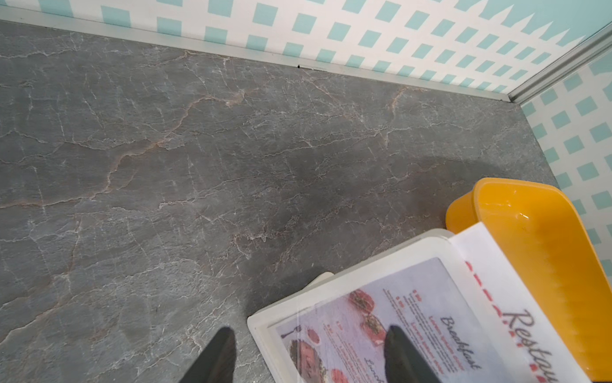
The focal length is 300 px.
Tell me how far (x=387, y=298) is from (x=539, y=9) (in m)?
0.598

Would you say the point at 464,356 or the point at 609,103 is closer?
the point at 464,356

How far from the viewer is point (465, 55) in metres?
0.567

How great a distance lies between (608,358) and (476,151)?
339 mm

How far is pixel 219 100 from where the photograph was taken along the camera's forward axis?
0.368 metres

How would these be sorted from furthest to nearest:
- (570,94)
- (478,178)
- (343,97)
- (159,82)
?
(570,94)
(478,178)
(343,97)
(159,82)

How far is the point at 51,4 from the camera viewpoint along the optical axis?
0.333m

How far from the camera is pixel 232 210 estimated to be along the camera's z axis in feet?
1.073

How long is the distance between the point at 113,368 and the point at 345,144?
13.48 inches

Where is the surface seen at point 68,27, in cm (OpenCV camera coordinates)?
(-27.1, -17.6, 32.9)

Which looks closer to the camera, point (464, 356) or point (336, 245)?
point (464, 356)

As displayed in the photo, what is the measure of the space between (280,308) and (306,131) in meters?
0.234

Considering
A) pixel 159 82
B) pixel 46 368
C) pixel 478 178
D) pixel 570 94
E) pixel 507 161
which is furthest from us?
pixel 570 94

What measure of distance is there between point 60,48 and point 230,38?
202mm

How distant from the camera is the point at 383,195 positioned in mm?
424

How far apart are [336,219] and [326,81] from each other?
210mm

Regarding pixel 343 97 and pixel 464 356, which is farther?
pixel 343 97

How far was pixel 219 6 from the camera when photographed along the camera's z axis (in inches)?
14.81

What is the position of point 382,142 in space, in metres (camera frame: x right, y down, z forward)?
(0.121, -0.073, 0.460)

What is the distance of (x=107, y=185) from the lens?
28.6 centimetres

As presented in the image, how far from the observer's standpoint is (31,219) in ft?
0.834

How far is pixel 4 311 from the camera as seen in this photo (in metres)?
0.230

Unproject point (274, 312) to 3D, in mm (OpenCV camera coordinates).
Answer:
(-26, 94, 251)
